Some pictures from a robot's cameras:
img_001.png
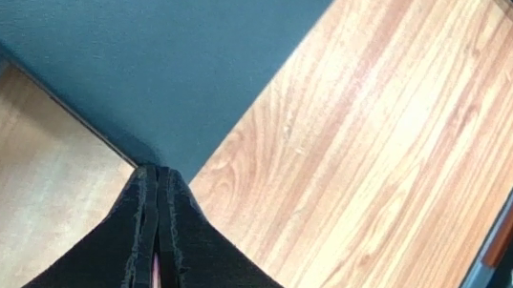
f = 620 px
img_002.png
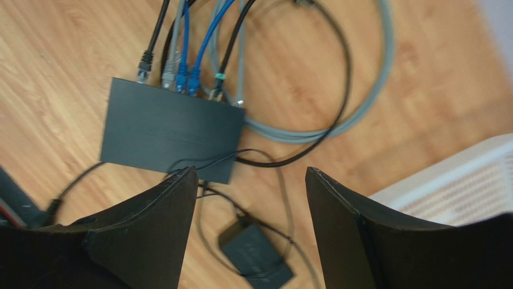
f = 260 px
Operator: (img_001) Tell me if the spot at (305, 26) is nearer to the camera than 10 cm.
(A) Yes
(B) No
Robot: (B) No
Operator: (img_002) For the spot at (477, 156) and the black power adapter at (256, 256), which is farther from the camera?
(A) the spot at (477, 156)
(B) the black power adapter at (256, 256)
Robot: (A) the spot at (477, 156)
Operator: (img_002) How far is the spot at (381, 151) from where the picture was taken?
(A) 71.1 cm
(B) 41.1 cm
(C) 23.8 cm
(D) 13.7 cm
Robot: (B) 41.1 cm
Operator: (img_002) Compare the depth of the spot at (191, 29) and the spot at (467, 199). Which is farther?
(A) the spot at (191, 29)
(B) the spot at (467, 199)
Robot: (B) the spot at (467, 199)
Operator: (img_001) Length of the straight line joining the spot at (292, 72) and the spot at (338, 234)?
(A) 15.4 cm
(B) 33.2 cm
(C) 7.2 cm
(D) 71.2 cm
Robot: (C) 7.2 cm
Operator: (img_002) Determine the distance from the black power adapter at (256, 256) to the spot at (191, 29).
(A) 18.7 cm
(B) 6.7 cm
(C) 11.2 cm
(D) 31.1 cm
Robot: (D) 31.1 cm
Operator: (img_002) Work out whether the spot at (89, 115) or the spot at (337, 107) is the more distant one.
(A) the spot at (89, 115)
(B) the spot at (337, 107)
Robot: (B) the spot at (337, 107)
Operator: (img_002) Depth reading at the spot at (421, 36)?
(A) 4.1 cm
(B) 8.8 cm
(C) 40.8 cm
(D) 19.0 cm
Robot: (C) 40.8 cm
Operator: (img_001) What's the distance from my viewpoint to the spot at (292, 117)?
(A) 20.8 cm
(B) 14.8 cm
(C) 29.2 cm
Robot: (A) 20.8 cm
